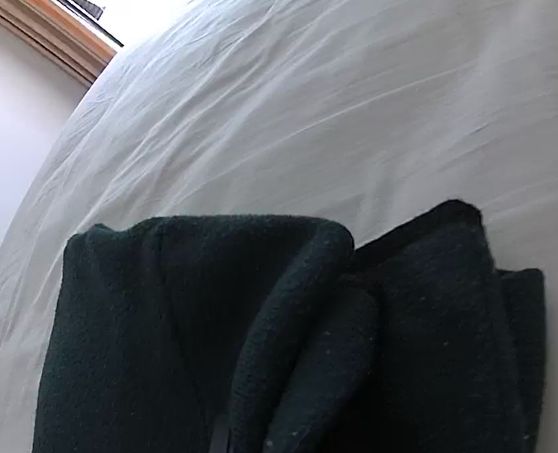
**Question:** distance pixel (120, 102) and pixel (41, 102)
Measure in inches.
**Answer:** 61

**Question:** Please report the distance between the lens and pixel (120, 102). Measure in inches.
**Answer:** 30

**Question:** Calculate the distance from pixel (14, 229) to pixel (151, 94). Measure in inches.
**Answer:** 17

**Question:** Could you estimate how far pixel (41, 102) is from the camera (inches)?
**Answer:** 75

